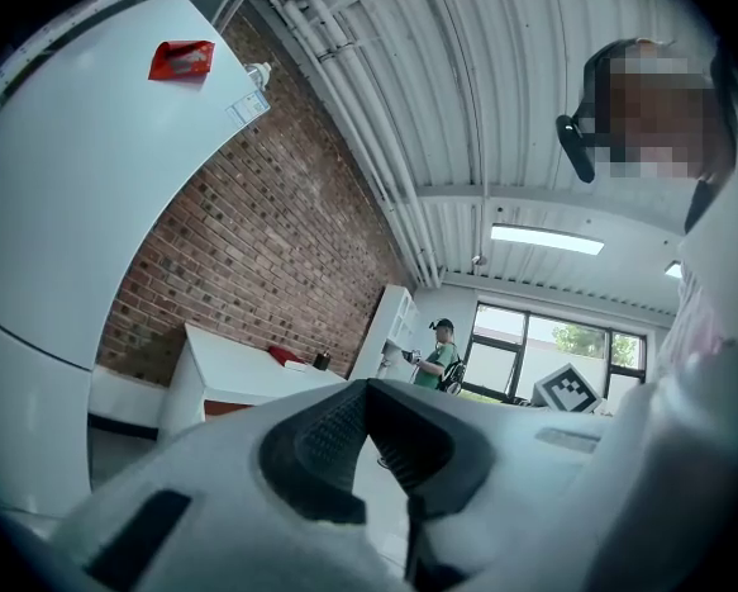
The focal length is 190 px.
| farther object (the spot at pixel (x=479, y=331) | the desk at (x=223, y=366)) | The spot at pixel (x=479, y=331). |
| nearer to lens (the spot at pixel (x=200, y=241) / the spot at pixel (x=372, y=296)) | The spot at pixel (x=200, y=241). |
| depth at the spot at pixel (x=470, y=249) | 2.68 metres. |
